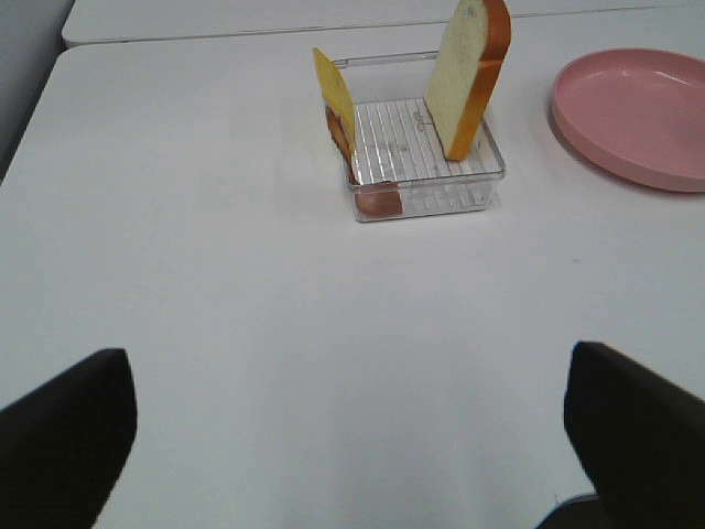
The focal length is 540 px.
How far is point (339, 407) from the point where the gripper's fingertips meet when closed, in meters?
0.263

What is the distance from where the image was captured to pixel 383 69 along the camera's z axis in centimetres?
57.2

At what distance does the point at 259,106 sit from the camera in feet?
1.944

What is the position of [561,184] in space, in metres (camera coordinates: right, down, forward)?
(0.197, -0.052, 0.512)

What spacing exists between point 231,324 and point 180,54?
0.395 m

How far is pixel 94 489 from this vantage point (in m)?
0.103

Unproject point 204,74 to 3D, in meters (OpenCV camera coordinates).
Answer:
(-0.169, -0.192, 0.632)

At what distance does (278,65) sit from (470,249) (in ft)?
1.110

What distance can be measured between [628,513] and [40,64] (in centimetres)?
75.2

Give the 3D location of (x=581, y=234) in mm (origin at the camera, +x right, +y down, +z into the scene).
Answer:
(198, -5, 471)

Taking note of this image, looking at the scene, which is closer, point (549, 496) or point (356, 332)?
point (549, 496)

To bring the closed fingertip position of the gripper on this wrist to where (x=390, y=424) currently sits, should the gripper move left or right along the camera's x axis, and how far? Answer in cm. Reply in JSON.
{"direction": "right", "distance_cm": 2.7}

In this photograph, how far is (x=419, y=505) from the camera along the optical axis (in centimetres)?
33.1

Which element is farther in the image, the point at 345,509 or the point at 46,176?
the point at 46,176

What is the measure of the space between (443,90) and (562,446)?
0.336m

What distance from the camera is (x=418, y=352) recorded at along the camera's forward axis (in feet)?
1.305

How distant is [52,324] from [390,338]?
0.256 meters

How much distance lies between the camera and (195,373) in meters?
0.389

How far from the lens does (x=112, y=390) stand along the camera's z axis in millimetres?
109

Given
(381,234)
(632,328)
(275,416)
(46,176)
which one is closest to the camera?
(275,416)

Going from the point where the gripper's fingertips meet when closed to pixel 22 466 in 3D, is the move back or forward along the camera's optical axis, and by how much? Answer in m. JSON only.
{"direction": "back", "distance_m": 0.039}

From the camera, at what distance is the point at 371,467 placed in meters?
0.345

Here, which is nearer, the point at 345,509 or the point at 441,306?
the point at 345,509

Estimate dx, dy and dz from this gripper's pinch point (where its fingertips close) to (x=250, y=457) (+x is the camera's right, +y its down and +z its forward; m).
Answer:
(-0.064, 0.108, 0.230)

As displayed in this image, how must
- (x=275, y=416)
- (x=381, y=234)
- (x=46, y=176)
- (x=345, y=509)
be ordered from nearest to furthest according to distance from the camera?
1. (x=345, y=509)
2. (x=275, y=416)
3. (x=381, y=234)
4. (x=46, y=176)

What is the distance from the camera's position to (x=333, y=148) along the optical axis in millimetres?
547

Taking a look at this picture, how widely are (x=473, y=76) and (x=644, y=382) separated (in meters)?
0.408
